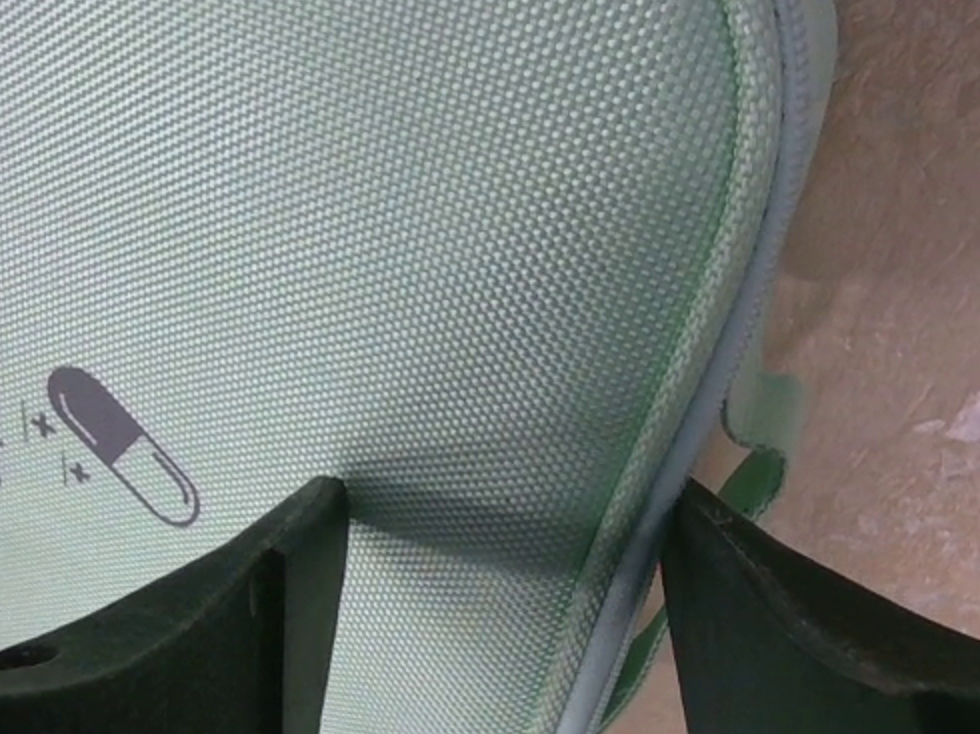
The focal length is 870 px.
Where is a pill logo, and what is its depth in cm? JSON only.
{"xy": [91, 409], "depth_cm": 16.6}
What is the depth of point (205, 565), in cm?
9.9
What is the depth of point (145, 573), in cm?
18.1
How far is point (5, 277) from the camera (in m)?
0.16
